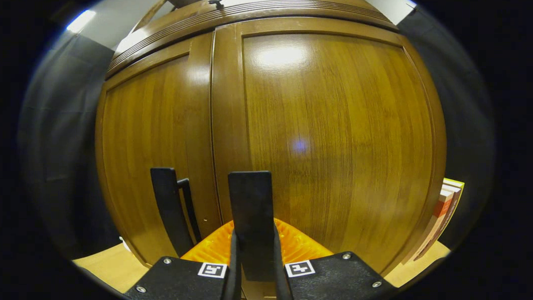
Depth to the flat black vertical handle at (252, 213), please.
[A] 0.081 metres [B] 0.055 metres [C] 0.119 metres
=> C
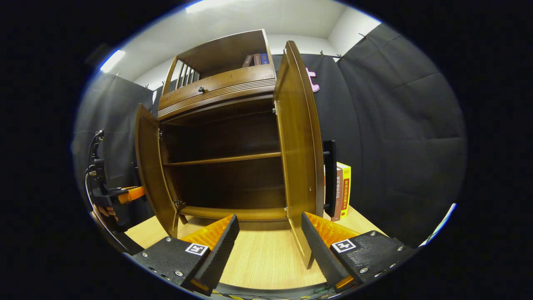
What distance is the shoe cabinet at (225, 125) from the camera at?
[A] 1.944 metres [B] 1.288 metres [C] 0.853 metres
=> C
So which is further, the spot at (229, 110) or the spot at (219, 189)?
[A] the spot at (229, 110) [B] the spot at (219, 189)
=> B
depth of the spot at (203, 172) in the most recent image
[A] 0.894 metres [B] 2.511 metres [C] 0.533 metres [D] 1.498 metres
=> A
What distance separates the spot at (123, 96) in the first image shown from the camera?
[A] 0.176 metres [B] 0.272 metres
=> A
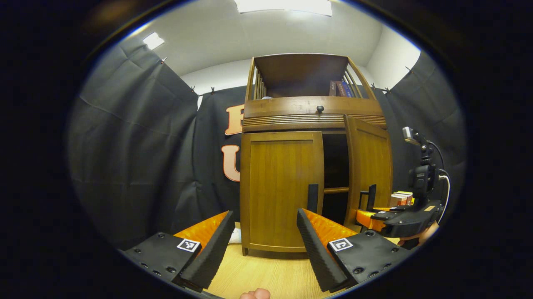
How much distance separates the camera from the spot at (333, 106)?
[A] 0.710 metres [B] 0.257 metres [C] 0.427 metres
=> C
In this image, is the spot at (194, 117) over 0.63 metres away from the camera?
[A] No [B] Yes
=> B
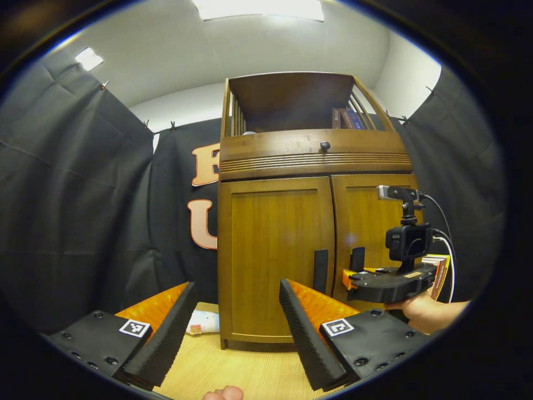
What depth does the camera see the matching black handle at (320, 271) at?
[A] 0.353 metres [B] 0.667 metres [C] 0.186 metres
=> A
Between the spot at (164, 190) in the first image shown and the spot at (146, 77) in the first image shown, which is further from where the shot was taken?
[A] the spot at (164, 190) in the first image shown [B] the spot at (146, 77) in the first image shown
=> B
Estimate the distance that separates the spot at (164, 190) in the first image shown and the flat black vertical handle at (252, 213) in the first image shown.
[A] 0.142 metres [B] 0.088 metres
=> B
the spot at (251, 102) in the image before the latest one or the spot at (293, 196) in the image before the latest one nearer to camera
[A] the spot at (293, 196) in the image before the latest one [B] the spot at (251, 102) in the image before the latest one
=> A
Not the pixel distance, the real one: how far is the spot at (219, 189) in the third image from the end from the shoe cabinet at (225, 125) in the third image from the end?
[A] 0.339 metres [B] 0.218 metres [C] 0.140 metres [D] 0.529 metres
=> D
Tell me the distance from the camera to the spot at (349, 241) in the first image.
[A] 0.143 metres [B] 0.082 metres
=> A
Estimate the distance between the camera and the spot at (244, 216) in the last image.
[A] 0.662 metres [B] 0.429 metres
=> B
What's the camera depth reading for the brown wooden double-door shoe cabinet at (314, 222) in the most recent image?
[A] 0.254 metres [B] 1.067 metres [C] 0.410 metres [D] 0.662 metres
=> C
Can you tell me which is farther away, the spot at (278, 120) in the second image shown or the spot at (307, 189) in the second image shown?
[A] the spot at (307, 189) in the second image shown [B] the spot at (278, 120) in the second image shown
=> B
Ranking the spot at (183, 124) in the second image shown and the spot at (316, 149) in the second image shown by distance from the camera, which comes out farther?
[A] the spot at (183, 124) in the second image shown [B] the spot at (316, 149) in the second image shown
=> A
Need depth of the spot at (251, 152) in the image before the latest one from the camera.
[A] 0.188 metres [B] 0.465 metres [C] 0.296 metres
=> B
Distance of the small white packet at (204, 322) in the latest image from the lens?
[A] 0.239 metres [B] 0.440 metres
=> B
